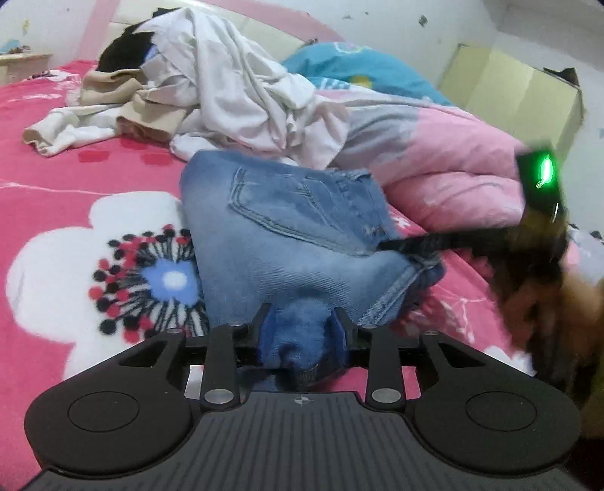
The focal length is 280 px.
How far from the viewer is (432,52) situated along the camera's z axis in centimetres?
150.3

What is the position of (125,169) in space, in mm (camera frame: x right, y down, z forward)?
(-204, -91, 271)

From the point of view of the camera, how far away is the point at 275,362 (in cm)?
13.2

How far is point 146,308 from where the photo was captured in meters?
0.150

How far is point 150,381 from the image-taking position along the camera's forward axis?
6.1 cm

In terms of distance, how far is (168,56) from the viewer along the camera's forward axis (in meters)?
0.328

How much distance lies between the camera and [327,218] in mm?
252

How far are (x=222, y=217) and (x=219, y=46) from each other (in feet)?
1.211

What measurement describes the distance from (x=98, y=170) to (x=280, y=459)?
326 mm

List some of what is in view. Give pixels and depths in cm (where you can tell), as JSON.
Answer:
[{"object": "cardboard box", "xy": [520, 94], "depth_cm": 115.8}, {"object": "blue pillow", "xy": [369, 68], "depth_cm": 64.4}, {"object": "pink flowered bedspread", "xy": [57, 189]}]

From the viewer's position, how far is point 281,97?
0.485m

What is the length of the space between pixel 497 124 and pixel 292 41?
51.70 inches

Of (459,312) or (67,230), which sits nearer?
(67,230)

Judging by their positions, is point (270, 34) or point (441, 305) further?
point (270, 34)

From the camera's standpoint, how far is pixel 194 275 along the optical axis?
0.619 ft

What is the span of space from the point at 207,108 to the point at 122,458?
0.445m

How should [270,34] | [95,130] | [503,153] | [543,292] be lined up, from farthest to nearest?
[270,34], [503,153], [95,130], [543,292]

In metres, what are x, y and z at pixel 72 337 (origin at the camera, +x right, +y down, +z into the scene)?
(-0.123, 0.048, 0.108)
